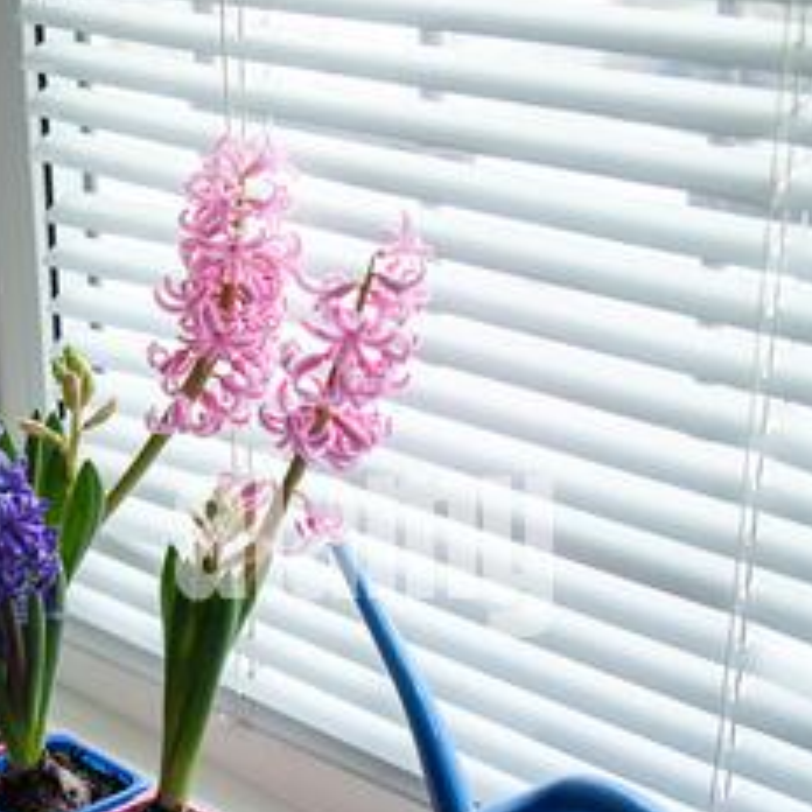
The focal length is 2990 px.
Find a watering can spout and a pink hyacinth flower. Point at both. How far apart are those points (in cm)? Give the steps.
Watering can spout: at (411, 701), depth ≈ 126.6 cm
Pink hyacinth flower: at (225, 288), depth ≈ 125.3 cm
Gap across the image ≈ 19.0 cm
Depth gap = 126.6 − 125.3 = 1.3 cm
Distance = √(gap across the image² + depth gap²) = √(19.0² + 1.3²) = 19.0 cm
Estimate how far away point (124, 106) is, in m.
1.480
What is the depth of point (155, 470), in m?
1.531
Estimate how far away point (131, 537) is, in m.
1.558
